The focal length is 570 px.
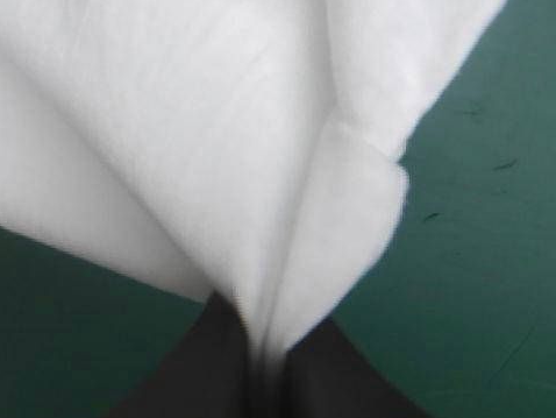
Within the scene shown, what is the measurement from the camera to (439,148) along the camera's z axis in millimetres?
212

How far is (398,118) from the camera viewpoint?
0.655ft

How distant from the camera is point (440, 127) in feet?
0.688

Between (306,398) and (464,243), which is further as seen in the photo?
(464,243)

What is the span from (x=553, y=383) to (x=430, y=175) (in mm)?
95

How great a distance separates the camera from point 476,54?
0.200m

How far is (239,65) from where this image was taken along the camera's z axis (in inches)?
7.64

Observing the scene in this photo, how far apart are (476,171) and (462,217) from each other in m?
0.018

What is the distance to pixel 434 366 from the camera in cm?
23.7

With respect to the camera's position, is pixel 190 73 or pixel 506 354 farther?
pixel 506 354

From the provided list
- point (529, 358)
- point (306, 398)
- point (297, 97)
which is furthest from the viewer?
point (529, 358)

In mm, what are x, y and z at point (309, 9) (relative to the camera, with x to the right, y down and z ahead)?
(11, -70, 197)

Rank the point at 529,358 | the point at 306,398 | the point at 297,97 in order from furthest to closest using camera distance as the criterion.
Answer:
the point at 529,358 → the point at 297,97 → the point at 306,398

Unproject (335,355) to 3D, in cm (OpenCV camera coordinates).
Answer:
(0.8, 2.1, 8.7)

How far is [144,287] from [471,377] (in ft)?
0.442

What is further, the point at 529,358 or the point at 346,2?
the point at 529,358

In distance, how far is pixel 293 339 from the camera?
0.300 ft

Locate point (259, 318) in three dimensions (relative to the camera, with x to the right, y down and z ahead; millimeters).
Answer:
(-3, 20, 106)

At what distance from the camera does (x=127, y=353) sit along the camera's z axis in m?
0.247

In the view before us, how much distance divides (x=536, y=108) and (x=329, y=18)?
0.080 meters

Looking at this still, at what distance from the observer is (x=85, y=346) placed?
24.7 cm
